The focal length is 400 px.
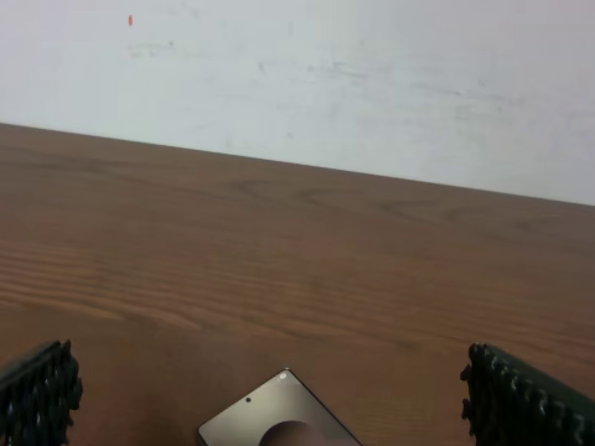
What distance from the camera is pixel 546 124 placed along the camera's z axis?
0.608 meters

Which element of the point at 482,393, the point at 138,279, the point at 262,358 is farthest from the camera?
the point at 138,279

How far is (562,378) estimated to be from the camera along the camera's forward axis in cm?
33.6

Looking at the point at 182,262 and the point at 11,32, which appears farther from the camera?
the point at 11,32

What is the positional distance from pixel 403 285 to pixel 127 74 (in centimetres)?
45.4

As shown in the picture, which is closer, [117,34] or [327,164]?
[117,34]

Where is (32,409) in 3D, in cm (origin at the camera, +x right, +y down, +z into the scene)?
(-5.2, 3.7, 7.7)

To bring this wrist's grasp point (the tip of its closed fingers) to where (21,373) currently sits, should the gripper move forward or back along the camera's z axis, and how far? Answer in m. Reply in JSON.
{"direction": "back", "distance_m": 0.022}

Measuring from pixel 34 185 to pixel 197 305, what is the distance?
0.266 m

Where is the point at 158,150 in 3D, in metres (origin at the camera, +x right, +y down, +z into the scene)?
(-0.200, -0.104, 0.569)

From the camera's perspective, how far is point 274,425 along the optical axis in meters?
0.250

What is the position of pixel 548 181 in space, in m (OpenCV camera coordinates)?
(0.401, -0.066, 0.659)

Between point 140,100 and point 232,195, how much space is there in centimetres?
21.1

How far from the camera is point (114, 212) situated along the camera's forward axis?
16.62 inches

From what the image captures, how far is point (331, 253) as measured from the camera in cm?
42.7

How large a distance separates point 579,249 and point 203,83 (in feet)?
1.785

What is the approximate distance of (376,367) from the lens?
1.019ft

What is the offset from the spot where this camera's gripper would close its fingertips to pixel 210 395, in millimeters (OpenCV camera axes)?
(-53, 82, 170)

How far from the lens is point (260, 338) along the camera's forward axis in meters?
0.313

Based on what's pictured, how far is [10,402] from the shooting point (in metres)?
0.070

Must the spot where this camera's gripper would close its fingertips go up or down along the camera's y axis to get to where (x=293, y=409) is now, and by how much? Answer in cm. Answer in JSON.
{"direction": "down", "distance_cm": 8.8}

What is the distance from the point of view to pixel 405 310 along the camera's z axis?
37.2 centimetres

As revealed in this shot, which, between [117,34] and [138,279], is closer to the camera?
[138,279]

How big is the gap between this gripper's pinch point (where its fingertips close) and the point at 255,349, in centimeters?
22.0

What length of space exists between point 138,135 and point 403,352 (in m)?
0.476

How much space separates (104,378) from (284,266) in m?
0.186

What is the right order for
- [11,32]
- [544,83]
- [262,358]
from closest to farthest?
[262,358] < [11,32] < [544,83]
